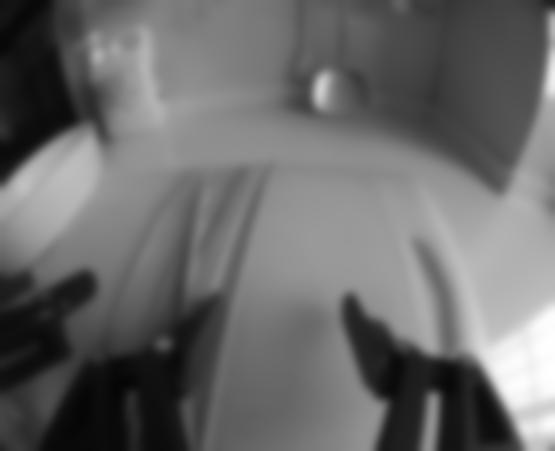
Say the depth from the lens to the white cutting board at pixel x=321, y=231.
Around 16.7 cm.

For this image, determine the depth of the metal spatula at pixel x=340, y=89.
32.4 cm.

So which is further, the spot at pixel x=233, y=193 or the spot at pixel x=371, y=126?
That's the spot at pixel x=371, y=126.

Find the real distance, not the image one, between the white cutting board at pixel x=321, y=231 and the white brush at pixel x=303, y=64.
Just about 34.8 cm.

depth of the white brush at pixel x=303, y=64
Around 35.2 cm.

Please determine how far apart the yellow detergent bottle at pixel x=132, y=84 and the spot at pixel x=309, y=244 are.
The distance is about 40.7 cm.

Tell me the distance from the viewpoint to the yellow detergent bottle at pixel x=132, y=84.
30.2 cm.

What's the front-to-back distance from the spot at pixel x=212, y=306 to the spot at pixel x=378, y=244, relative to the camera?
It's 5.6 cm farther away.

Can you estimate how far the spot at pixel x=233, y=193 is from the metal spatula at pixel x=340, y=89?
~27.1 cm

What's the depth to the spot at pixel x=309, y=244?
I'd estimate 15.9 cm.

